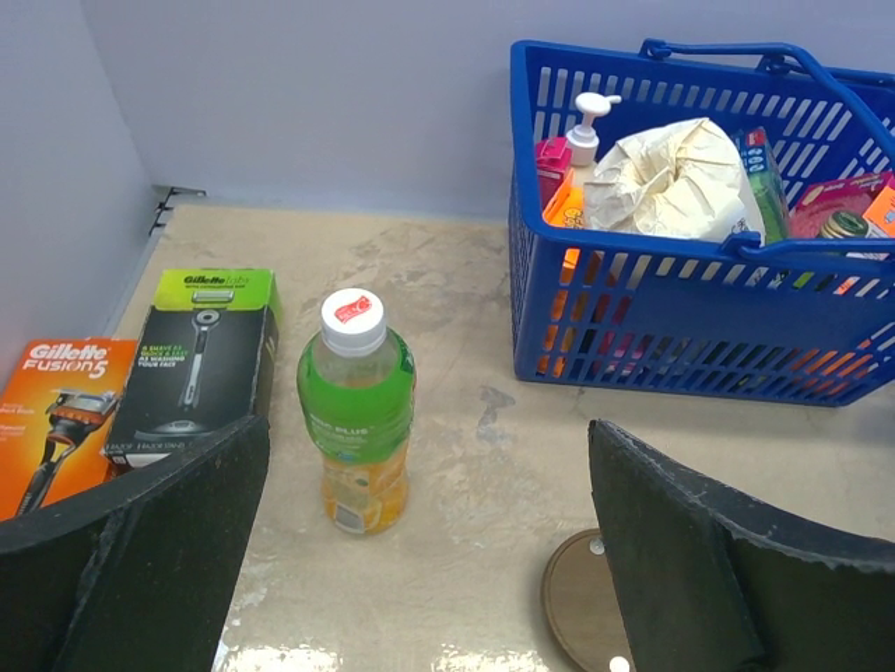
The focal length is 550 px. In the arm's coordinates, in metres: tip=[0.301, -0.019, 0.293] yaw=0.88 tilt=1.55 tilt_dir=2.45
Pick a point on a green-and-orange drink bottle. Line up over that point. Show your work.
Green-and-orange drink bottle: at (355, 378)
Where the gripper would land: (407, 650)
Error right in the image ≈ -0.032 m
Error up in the image ≈ 0.080 m
Image right, in the arm's axes = (cos(yaw), sin(yaw)) = (cos(0.88), sin(0.88)) = (0.637, 0.771)
Image up, in the arm's axes = (-sin(yaw), cos(yaw)) = (-0.771, 0.637)
Move = error right * image right + error up * image up = -0.032 * (0.637, 0.771) + 0.080 * (-0.771, 0.637) = (-0.082, 0.026) m
Target = tip + move = (0.301, -0.019) + (-0.082, 0.026) = (0.219, 0.007) m
Length of the move = sqrt((-0.082)^2 + 0.026^2) = 0.086 m
Lined up already (within 0.02 m)? 0.086 >= 0.02, so no
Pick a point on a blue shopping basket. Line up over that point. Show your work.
Blue shopping basket: at (788, 321)
Where the gripper would land: (407, 650)
Error right in the image ≈ 0.275 m
Error up in the image ≈ 0.198 m
Image right, in the arm's axes = (cos(yaw), sin(yaw)) = (cos(0.88), sin(0.88)) = (0.637, 0.771)
Image up, in the arm's axes = (-sin(yaw), cos(yaw)) = (-0.771, 0.637)
Move = error right * image right + error up * image up = 0.275 * (0.637, 0.771) + 0.198 * (-0.771, 0.637) = (0.023, 0.338) m
Target = tip + move = (0.301, -0.019) + (0.023, 0.338) = (0.324, 0.319) m
Length of the move = sqrt(0.023^2 + 0.338^2) = 0.339 m
Lined up already (within 0.02 m)? 0.339 >= 0.02, so no
